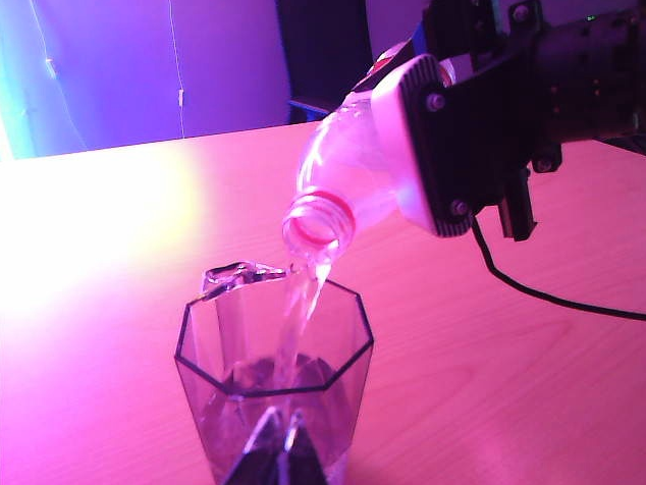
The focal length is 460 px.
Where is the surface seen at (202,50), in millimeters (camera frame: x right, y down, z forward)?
(-467, -743, 1809)

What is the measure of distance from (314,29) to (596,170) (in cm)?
129.2

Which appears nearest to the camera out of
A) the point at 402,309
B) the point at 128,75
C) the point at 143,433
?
the point at 143,433

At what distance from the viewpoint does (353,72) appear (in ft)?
6.16

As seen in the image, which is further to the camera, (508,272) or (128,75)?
(128,75)

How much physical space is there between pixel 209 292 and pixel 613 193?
22.40 inches

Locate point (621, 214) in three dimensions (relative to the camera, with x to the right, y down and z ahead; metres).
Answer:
(0.344, -0.032, 0.530)

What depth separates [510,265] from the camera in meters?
0.43

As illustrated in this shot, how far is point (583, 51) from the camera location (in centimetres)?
21.1

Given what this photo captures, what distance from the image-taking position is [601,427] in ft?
0.89

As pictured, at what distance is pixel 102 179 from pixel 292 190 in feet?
0.79

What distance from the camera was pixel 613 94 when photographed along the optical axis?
20.9 cm

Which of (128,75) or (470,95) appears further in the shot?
(128,75)

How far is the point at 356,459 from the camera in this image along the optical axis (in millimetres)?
253

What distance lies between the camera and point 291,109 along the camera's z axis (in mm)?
1681

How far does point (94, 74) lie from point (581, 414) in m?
1.84

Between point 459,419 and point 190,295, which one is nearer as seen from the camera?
point 459,419

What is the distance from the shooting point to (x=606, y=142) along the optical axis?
788 mm

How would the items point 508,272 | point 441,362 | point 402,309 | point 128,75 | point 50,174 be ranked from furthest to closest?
1. point 128,75
2. point 50,174
3. point 508,272
4. point 402,309
5. point 441,362

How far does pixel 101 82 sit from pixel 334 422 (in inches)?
72.30

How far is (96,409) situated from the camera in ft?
0.92

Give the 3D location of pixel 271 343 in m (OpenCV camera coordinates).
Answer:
(-0.028, 0.055, 0.252)

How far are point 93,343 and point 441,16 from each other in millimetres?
305
